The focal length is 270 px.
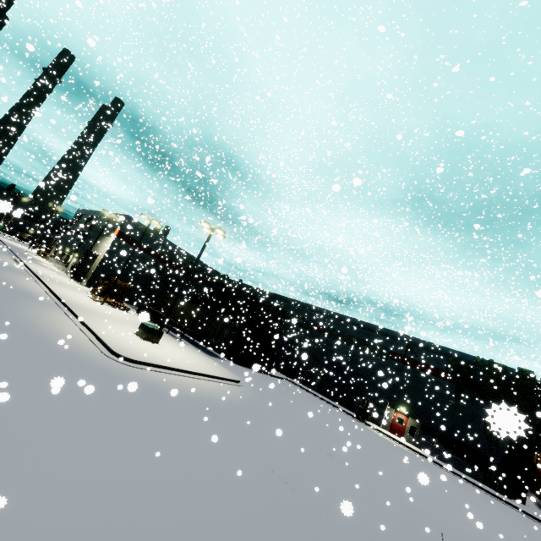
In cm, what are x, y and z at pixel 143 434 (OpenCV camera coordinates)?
(-385, 498, 819)

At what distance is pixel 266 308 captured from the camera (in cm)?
3512

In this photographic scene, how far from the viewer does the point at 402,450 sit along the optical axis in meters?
24.2

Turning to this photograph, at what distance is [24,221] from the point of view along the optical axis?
69625 millimetres

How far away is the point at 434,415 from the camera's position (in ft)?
92.6

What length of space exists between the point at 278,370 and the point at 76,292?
27439 millimetres

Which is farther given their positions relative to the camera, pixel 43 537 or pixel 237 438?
pixel 237 438

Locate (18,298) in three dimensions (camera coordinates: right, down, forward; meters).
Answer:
(-15.45, 1.73, 16.56)

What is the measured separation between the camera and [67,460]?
5906mm

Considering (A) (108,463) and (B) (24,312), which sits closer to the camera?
(A) (108,463)

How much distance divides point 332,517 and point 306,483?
1562mm

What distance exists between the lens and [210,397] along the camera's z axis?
47.9ft

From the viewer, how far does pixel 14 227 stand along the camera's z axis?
68438mm

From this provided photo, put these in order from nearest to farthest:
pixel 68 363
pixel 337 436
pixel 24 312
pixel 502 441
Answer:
pixel 68 363, pixel 24 312, pixel 337 436, pixel 502 441

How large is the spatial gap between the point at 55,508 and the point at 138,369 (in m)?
9.53

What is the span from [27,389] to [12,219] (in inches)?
3333

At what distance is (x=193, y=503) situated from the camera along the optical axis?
6.34 meters

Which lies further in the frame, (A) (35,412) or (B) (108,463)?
(A) (35,412)

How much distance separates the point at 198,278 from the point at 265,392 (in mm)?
29971

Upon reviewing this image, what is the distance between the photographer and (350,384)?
112ft

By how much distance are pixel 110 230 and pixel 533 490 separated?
220 ft

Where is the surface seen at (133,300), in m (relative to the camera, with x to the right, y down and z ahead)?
(-20.30, 4.46, 40.22)

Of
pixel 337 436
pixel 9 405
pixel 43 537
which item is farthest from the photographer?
pixel 337 436
